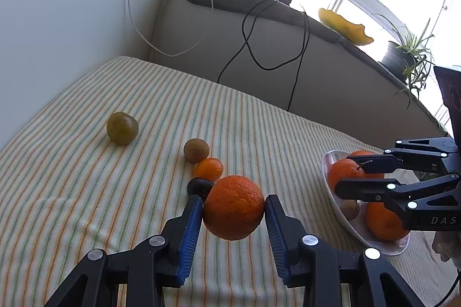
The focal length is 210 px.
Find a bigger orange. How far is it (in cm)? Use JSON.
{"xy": [234, 203], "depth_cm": 10.4}
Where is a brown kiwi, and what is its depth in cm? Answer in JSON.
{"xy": [121, 127], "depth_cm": 18.4}
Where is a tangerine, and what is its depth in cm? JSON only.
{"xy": [384, 224], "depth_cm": 18.6}
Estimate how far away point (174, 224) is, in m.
0.087
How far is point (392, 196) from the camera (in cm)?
11.2
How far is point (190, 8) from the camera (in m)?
0.428
